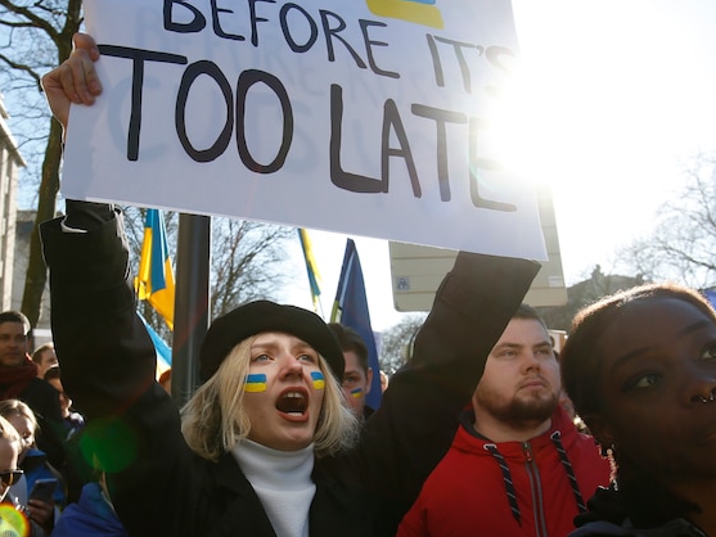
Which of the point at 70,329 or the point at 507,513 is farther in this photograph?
the point at 507,513

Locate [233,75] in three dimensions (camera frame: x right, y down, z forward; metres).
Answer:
(-0.33, -0.51, 2.30)

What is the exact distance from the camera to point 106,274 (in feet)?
6.51

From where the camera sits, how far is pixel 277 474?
2.32 meters

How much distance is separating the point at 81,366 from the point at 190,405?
0.59m

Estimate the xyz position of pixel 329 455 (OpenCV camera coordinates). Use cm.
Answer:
(-8, 52, 249)

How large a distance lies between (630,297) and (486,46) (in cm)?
109

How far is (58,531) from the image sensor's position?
12.6 ft

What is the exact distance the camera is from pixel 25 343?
20.0ft

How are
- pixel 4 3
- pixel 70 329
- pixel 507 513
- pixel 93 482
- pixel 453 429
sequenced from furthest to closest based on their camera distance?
pixel 4 3 > pixel 93 482 > pixel 507 513 > pixel 453 429 > pixel 70 329

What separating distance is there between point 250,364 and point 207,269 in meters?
1.85

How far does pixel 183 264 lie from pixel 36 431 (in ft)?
6.24

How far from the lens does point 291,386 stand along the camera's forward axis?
7.82 feet

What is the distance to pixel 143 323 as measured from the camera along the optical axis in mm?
2305

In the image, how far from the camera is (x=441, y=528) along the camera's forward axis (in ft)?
10.1

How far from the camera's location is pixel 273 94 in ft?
7.60

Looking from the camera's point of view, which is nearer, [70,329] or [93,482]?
[70,329]

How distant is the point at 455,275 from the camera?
94.7 inches

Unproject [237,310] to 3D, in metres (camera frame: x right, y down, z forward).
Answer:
(-0.34, 0.12, 2.50)

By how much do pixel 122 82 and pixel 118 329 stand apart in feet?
1.98

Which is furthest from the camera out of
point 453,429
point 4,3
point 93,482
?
point 4,3

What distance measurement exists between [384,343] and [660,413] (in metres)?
78.5
